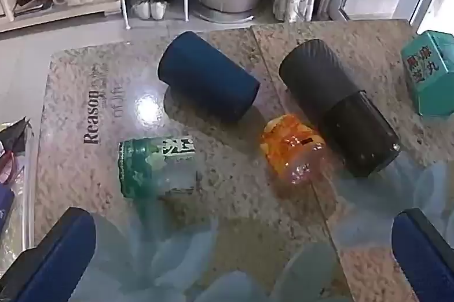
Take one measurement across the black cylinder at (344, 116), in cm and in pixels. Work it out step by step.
Physical size ≈ 17.9 cm
Edge pixels: (292, 50), (384, 166)
Size in pixels = √((384 − 292)² + (166 − 50)²) = 148 px
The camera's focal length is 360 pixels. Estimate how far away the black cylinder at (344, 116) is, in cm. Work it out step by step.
Distance = focal length × physical size ÷ size in pixels = 360 × 17.9 ÷ 148 = 43.5 cm
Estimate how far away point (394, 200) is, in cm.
40.3
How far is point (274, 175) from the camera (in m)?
0.412
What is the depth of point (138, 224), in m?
0.356
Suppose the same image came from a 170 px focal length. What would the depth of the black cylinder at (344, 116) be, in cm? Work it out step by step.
Distance = focal length × physical size ÷ size in pixels = 170 × 17.9 ÷ 148 = 20.6 cm
